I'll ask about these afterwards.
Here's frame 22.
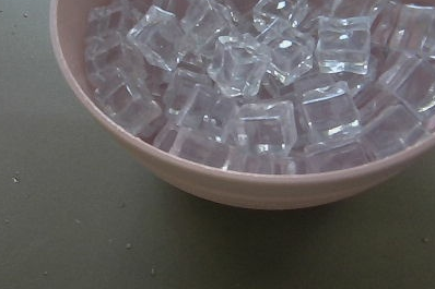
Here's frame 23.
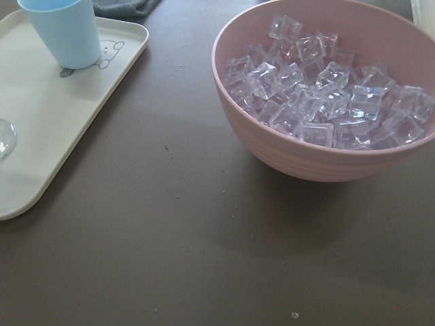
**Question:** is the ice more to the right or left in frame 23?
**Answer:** right

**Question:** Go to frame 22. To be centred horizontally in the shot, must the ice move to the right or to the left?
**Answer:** left

